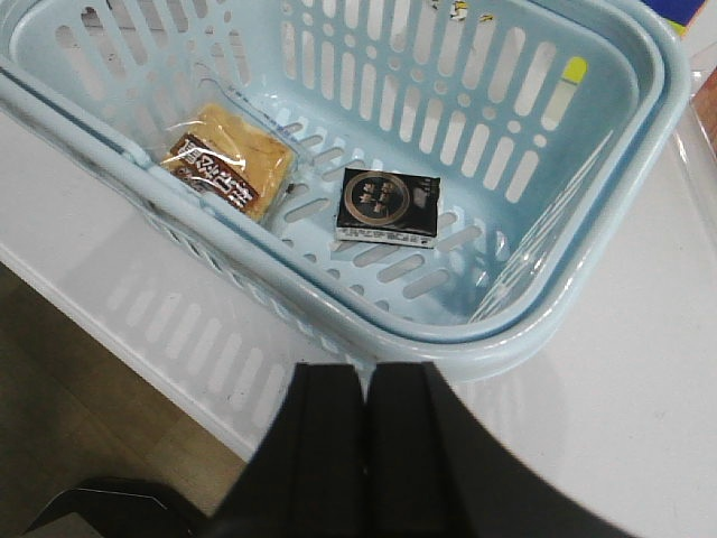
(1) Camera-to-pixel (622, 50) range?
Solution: 11.2 inches
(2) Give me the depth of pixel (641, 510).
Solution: 13.4 inches
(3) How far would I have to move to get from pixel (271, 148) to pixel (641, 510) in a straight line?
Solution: 13.3 inches
